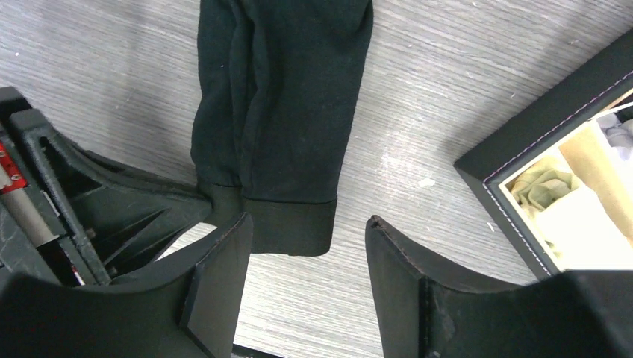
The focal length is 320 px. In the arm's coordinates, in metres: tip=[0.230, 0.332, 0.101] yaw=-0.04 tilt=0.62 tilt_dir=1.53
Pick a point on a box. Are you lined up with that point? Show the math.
Box: pixel (554, 133)
Where the gripper would land if it went straight down: (307, 191)
Offset right in the picture ≈ 0.140 m
Offset up in the picture ≈ 0.036 m
Picture right, in the arm's axes = (cos(yaw), sin(yaw)) = (cos(-0.04), sin(-0.04)) = (0.999, -0.040)
Picture up, in the arm's axes = (-sin(yaw), cos(yaw)) = (0.040, 0.999)
Move = offset right × picture right + offset up × picture up = 0.140 × (0.999, -0.040) + 0.036 × (0.040, 0.999) = (0.141, 0.030) m
Goal = tip + move = (0.230, 0.332) + (0.141, 0.030) = (0.371, 0.362) m
Distance to move = √(0.141² + 0.030²) = 0.144 m
Lined up (within 0.02 m)? 0.144 ≥ 0.02, so no
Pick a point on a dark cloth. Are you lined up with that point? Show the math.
Dark cloth: pixel (282, 48)
Where the gripper would land if it went straight down: (307, 191)
Offset right in the picture ≈ -0.014 m
Offset up in the picture ≈ 0.084 m
Picture right, in the arm's axes = (cos(yaw), sin(yaw)) = (cos(-0.04), sin(-0.04)) = (0.999, -0.040)
Picture up, in the arm's axes = (-sin(yaw), cos(yaw)) = (0.040, 0.999)
Move = offset right × picture right + offset up × picture up = -0.014 × (0.999, -0.040) + 0.084 × (0.040, 0.999) = (-0.011, 0.084) m
Goal = tip + move = (0.230, 0.332) + (-0.011, 0.084) = (0.219, 0.416) m
Distance to move = √((-0.011)² + 0.084²) = 0.085 m
Lined up (within 0.02 m)? 0.085 ≥ 0.02, so no
